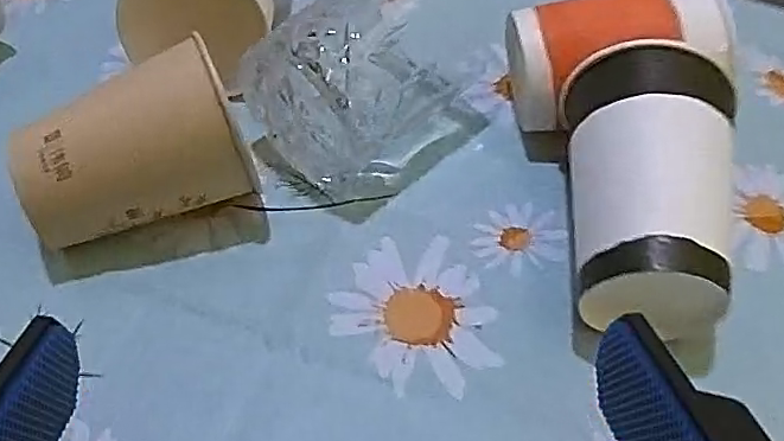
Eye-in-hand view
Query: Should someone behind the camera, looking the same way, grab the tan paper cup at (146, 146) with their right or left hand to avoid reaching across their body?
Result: left
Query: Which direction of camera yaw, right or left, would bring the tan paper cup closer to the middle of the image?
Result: left
